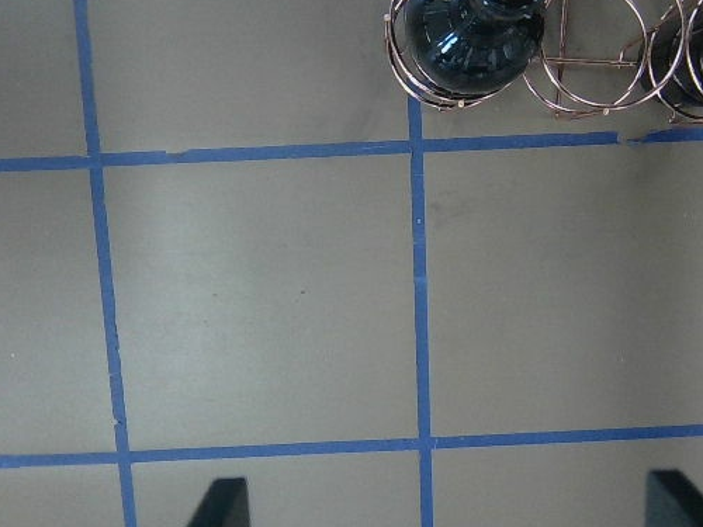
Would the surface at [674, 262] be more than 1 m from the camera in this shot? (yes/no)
no
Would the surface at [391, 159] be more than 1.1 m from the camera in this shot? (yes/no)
no
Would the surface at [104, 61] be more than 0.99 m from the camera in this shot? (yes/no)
no
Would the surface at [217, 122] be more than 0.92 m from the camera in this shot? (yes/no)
no
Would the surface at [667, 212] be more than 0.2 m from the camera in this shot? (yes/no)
yes
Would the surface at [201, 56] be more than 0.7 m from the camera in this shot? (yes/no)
no
